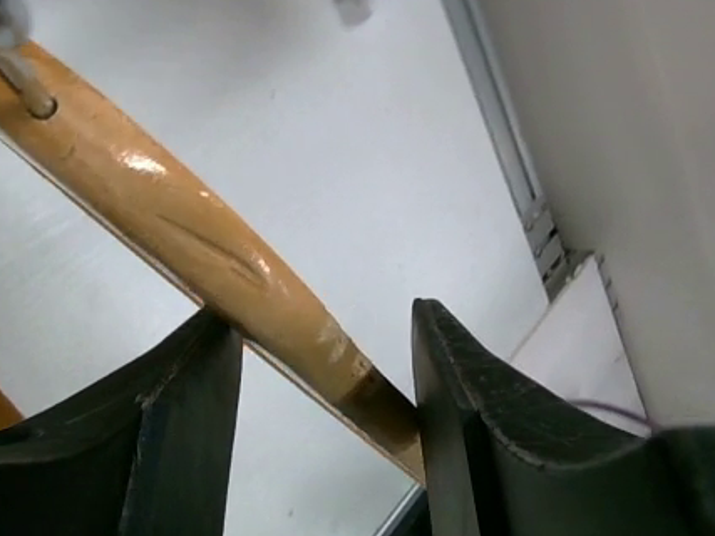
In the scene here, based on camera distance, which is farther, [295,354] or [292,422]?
[292,422]

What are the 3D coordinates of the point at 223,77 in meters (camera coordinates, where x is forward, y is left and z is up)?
(0.373, 0.077, 0.110)

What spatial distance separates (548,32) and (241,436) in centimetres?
39.8

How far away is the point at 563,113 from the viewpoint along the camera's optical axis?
1.887 ft

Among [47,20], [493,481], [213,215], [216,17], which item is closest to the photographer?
[493,481]

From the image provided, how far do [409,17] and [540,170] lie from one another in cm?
22.3

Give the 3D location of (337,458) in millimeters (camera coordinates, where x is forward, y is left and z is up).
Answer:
(457, 14, -130)

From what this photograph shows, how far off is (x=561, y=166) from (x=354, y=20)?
0.893 feet

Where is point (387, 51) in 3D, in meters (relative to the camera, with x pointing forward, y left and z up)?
(0.458, -0.021, 0.154)

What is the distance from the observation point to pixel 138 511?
7.8 centimetres

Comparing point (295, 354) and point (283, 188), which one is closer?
point (295, 354)

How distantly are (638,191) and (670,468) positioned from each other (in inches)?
23.29

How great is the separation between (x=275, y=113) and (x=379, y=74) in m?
0.095

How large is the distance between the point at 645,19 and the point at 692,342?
33.2 centimetres

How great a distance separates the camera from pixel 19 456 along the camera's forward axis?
5.8cm

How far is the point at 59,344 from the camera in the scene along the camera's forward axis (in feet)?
1.066

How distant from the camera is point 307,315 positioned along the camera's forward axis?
11.9 cm

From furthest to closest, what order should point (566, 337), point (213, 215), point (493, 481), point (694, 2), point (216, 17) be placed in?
1. point (566, 337)
2. point (694, 2)
3. point (216, 17)
4. point (213, 215)
5. point (493, 481)

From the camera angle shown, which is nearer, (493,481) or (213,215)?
(493,481)

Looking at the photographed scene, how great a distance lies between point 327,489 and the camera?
1.482 ft

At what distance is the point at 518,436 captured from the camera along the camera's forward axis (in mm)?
72

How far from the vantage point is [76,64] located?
318 millimetres

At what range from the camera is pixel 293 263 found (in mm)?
418
